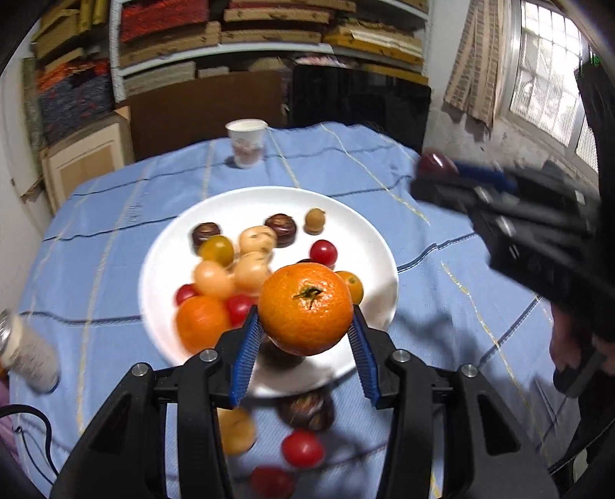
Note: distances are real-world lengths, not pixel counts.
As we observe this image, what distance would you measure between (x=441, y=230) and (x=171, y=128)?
1234 mm

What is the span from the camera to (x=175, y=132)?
961mm

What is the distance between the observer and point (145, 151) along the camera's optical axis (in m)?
0.94

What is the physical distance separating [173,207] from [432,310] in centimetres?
38.8

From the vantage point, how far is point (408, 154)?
20.01 inches

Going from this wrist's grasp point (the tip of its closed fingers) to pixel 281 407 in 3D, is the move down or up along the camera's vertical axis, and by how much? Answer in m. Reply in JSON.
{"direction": "down", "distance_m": 0.080}

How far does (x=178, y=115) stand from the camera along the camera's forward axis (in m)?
0.92

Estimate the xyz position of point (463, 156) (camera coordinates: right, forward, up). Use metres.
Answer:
(1.074, 1.227, 0.653)

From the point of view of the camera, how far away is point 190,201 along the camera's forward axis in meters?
0.34

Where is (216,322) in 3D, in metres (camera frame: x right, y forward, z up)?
(-0.065, 0.161, -0.051)

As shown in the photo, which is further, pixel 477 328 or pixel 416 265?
pixel 416 265

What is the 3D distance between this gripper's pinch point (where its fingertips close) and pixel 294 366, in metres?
0.07

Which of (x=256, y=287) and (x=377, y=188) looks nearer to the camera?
(x=256, y=287)

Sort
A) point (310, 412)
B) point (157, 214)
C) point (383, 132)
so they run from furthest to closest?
point (383, 132) → point (157, 214) → point (310, 412)

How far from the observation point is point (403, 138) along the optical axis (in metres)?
1.39

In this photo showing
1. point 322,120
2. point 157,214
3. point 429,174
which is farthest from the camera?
point 322,120

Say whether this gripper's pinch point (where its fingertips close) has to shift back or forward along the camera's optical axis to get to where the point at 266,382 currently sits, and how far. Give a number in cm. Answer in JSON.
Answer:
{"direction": "forward", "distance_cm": 2.0}

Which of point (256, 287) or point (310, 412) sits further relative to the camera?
point (256, 287)

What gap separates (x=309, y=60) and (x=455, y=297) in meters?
1.36

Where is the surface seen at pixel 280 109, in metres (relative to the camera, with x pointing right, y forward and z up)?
(-0.127, 1.111, 0.781)

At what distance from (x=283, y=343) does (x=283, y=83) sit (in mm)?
1319

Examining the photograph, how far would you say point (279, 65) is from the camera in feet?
3.25

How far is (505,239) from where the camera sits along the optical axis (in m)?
0.06

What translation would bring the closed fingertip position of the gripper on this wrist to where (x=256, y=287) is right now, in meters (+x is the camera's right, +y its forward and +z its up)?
(-0.041, 0.071, 0.005)

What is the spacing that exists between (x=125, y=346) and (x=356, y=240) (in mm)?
283

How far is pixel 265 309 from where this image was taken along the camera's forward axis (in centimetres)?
9.9

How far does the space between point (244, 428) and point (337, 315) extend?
115 millimetres
